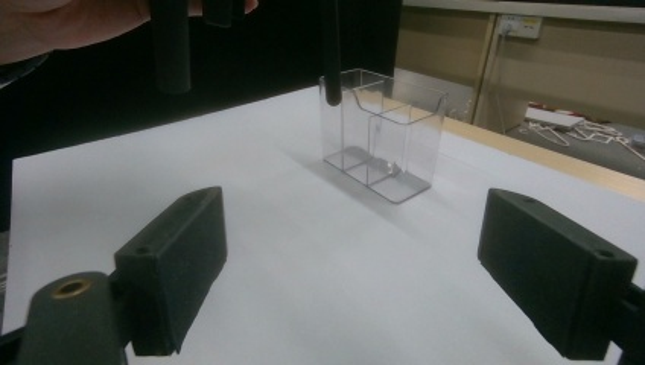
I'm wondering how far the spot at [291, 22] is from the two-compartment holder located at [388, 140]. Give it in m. They're about 0.704 m apart.
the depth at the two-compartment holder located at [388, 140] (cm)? It's about 30.5 cm away.
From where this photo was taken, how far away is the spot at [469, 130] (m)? Roughly 0.531 m.
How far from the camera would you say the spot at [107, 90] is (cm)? Its depth is about 67.5 cm.
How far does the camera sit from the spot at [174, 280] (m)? Maybe 0.068 m.
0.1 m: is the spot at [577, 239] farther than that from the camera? No.
